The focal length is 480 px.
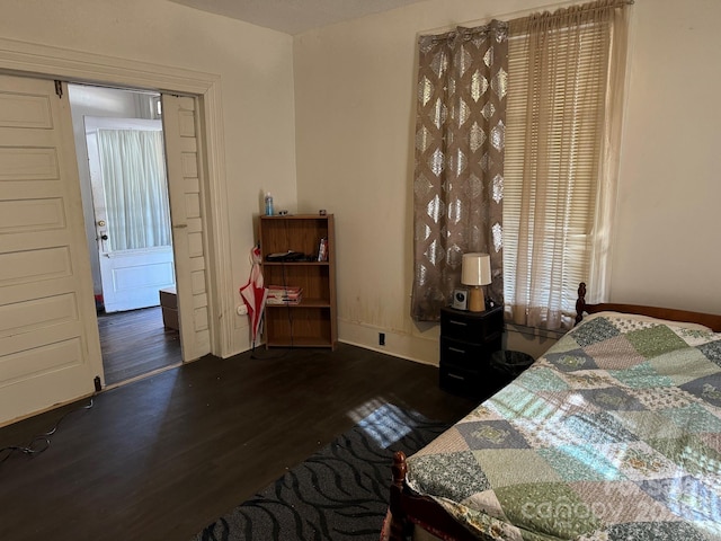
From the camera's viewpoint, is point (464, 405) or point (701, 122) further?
point (464, 405)

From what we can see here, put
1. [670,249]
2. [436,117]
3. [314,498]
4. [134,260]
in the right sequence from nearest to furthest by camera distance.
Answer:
[314,498] < [670,249] < [436,117] < [134,260]

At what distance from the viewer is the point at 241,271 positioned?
4078 millimetres

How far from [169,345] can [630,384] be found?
367 cm

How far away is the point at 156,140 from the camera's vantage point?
5.57 m

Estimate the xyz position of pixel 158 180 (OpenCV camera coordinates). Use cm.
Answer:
(-239, -106, 566)

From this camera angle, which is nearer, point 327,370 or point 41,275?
point 41,275

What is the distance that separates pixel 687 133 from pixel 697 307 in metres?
0.95

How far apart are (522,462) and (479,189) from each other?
80.3 inches

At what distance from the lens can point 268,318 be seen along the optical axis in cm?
429

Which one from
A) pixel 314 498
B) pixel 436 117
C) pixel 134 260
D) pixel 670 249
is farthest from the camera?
pixel 134 260

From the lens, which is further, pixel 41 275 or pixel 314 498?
pixel 41 275

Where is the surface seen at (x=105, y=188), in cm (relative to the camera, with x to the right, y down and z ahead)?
(-278, -89, 521)

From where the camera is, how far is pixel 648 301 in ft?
9.23

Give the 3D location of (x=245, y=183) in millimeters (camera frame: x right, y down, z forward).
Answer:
(-961, -727, 3984)

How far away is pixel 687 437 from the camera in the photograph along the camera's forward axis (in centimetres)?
175

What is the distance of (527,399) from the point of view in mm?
2043

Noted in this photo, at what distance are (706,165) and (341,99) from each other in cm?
260

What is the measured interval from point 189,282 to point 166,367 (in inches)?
27.7

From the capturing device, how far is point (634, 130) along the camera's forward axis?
8.96ft

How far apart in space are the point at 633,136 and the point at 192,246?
3154mm

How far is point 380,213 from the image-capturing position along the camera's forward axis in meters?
3.91

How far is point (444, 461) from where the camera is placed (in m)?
1.60
